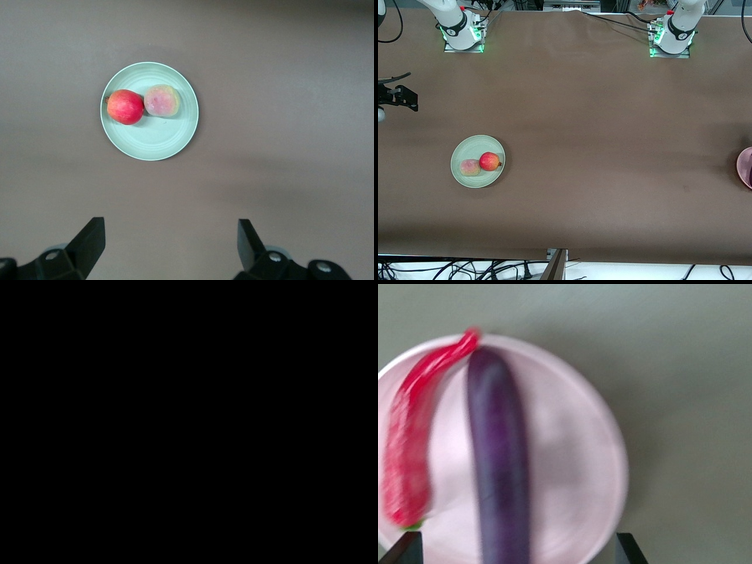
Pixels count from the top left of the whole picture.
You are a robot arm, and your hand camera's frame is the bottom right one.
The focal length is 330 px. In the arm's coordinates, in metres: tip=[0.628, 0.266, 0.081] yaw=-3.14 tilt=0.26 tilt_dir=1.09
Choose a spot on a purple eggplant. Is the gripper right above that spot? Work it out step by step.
Purple eggplant: at (497, 463)
Going straight down, the gripper lands at: (540, 464)
Offset right in the picture ≈ -0.024 m
Offset up in the picture ≈ 0.015 m
Picture right, in the arm's axes = (cos(yaw), sin(yaw)) = (cos(-3.14), sin(-3.14)) = (-1.000, -0.002)
Picture up, in the arm's axes = (-sin(yaw), cos(yaw)) = (0.002, -1.000)
Move = offset right · picture right + offset up · picture up = -0.024 · (-1.000, -0.002) + 0.015 · (0.002, -1.000) = (0.024, -0.015) m
New position = tip + move = (0.628, 0.266) + (0.024, -0.015) = (0.652, 0.251) m
Distance to move = √(0.024² + (-0.015)²) = 0.028 m
Lined up (within 0.02 m)? 0.028 ≥ 0.02, so no
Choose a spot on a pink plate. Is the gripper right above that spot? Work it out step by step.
Pink plate: at (572, 463)
Going straight down, the gripper lands at: (540, 464)
Offset right in the picture ≈ 0.024 m
Offset up in the picture ≈ 0.002 m
Picture right, in the arm's axes = (cos(yaw), sin(yaw)) = (cos(-3.14), sin(-3.14)) = (-1.000, -0.002)
Picture up, in the arm's axes = (-sin(yaw), cos(yaw)) = (0.002, -1.000)
Move = offset right · picture right + offset up · picture up = 0.024 · (-1.000, -0.002) + 0.002 · (0.002, -1.000) = (-0.024, -0.002) m
New position = tip + move = (0.628, 0.266) + (-0.024, -0.002) = (0.604, 0.264) m
Distance to move = √((-0.024)² + (-0.002)²) = 0.024 m
Lined up (within 0.02 m)? 0.024 ≥ 0.02, so no
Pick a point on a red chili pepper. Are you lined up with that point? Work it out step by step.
Red chili pepper: at (409, 455)
Going straight down, the gripper lands at: (540, 464)
Offset right in the picture ≈ -0.091 m
Offset up in the picture ≈ 0.013 m
Picture right, in the arm's axes = (cos(yaw), sin(yaw)) = (cos(-3.14), sin(-3.14)) = (-1.000, -0.002)
Picture up, in the arm's axes = (-sin(yaw), cos(yaw)) = (0.002, -1.000)
Move = offset right · picture right + offset up · picture up = -0.091 · (-1.000, -0.002) + 0.013 · (0.002, -1.000) = (0.091, -0.013) m
New position = tip + move = (0.628, 0.266) + (0.091, -0.013) = (0.719, 0.253) m
Distance to move = √(0.091² + (-0.013)²) = 0.092 m
Lined up (within 0.02 m)? 0.092 ≥ 0.02, so no
